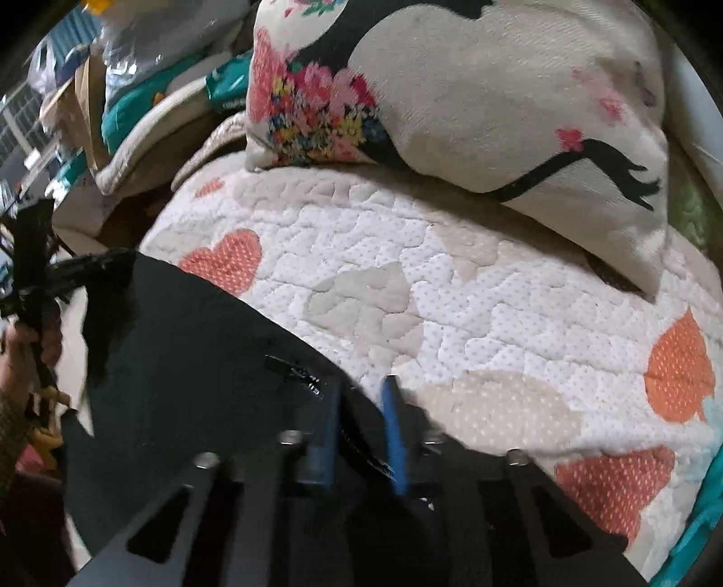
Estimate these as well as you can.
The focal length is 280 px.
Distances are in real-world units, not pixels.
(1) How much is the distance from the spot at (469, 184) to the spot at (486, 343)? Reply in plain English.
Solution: distance from the spot at (469, 184) to the spot at (486, 343) is roughly 3.7 inches
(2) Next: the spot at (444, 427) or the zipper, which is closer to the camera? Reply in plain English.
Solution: Of the spot at (444, 427) and the zipper, the camera is closer to the spot at (444, 427).
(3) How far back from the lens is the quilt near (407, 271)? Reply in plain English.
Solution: The camera depth at the quilt near (407, 271) is 6.4 inches.
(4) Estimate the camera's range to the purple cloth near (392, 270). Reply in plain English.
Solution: There isn't a purple cloth in this view.
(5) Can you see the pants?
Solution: Yes
